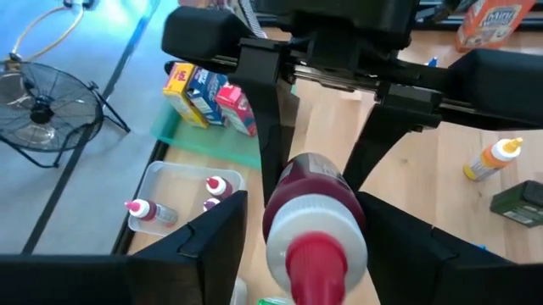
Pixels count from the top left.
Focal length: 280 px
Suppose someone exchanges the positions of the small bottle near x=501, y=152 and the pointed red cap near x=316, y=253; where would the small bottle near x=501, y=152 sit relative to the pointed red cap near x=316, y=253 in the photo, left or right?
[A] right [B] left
B
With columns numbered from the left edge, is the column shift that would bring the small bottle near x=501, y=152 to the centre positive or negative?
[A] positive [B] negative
B
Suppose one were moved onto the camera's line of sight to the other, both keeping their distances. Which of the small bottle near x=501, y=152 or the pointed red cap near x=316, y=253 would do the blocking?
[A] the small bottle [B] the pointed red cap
B
